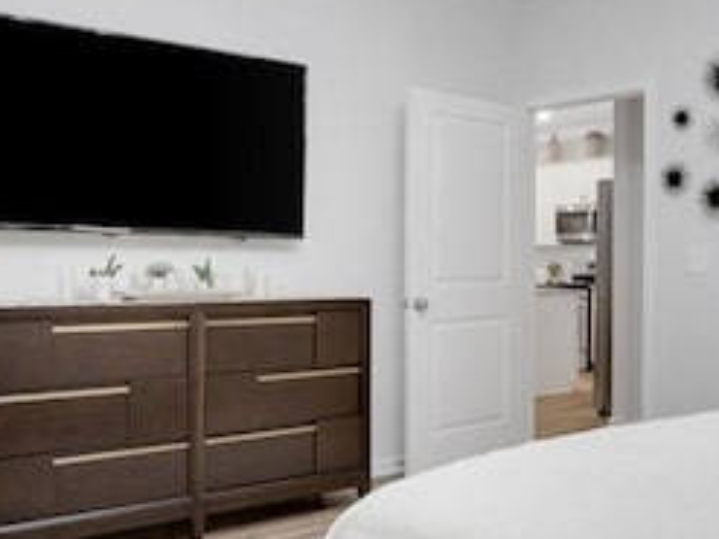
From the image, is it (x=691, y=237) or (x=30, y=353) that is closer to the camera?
(x=30, y=353)

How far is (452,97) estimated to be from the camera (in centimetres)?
480

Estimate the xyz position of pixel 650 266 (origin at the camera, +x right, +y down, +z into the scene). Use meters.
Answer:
(1.44, -0.01, 4.44)

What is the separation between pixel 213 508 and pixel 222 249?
1168mm

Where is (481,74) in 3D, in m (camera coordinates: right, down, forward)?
(0.70, -1.10, 5.24)

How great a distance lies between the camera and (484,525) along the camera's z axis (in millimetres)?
1417

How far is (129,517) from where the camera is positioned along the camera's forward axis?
3.69 m

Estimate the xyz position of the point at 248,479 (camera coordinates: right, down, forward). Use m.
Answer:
(-0.43, 0.86, 3.97)

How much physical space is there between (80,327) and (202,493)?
2.67 ft

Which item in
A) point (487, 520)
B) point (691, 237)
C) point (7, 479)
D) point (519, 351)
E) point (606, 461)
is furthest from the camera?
point (519, 351)

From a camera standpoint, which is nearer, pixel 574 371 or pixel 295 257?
pixel 295 257

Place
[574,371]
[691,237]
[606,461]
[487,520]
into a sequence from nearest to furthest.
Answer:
[487,520] < [606,461] < [691,237] < [574,371]

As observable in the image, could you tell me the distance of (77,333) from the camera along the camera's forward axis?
3.59m

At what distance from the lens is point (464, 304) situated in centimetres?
485

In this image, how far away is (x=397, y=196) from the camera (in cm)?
490

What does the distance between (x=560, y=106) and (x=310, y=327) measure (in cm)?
200

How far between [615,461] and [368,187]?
10.3 feet

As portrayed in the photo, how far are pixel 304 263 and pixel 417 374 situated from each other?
779 millimetres

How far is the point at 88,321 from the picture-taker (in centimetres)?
362

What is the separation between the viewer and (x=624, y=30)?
4.60 meters

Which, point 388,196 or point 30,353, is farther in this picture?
point 388,196

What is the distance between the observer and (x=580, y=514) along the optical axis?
56.5 inches

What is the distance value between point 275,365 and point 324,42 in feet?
5.39
